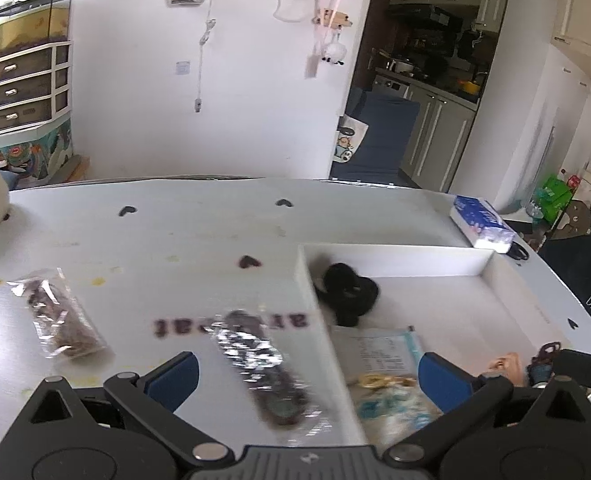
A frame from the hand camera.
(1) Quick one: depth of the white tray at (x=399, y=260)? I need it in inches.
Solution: Depth: 16.5 inches.
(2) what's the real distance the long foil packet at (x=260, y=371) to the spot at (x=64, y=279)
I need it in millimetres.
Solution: Approximately 272 millimetres.
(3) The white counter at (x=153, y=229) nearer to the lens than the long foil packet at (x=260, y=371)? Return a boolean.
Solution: false
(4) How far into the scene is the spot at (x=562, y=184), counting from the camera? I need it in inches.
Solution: Looks like 61.3 inches.
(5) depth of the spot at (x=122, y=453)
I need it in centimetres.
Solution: Somewhere near 5.1 centimetres.
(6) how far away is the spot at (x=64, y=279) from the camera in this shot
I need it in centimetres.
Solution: That's 33.6 centimetres.
